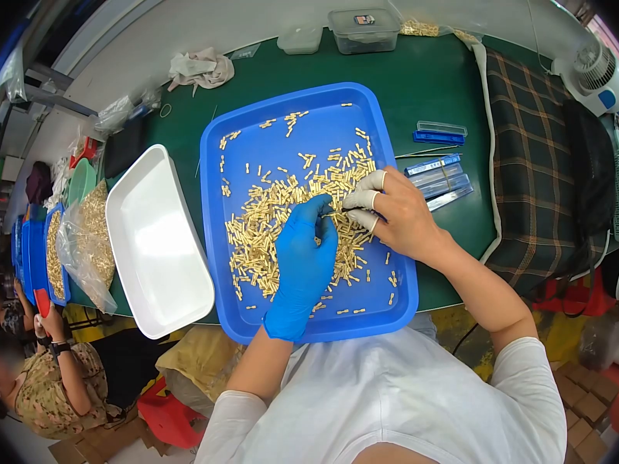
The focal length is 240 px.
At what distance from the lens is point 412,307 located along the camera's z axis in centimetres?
29.2

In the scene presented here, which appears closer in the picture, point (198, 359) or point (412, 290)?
point (412, 290)

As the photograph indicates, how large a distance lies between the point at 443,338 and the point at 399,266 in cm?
105.7

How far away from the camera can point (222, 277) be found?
35.3 centimetres

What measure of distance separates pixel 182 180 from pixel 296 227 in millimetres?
300

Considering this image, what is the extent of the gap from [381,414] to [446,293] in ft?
0.744

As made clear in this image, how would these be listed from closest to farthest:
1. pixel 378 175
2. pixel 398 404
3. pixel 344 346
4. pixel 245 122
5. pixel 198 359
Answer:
1. pixel 398 404
2. pixel 378 175
3. pixel 344 346
4. pixel 245 122
5. pixel 198 359

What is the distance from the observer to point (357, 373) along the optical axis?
22.9 centimetres

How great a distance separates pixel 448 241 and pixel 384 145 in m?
0.160

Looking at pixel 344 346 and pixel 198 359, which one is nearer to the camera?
pixel 344 346

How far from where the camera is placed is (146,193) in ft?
1.569

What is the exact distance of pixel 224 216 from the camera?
1.255 feet

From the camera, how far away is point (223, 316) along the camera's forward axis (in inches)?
13.50

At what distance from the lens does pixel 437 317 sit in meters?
1.029

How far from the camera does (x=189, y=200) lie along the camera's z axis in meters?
0.402

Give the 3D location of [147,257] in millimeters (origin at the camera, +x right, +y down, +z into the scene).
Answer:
(-376, 55, 455)

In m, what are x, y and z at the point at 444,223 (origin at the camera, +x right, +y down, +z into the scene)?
(0.208, -0.015, 0.325)

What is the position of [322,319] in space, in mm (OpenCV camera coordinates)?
(20, 133, 345)

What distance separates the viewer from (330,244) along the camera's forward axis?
261 millimetres

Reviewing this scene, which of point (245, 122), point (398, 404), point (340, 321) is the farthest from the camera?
point (245, 122)

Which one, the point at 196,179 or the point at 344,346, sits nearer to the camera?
the point at 344,346

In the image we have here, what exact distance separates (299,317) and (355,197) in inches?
5.84

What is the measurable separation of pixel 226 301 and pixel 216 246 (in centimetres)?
8.8
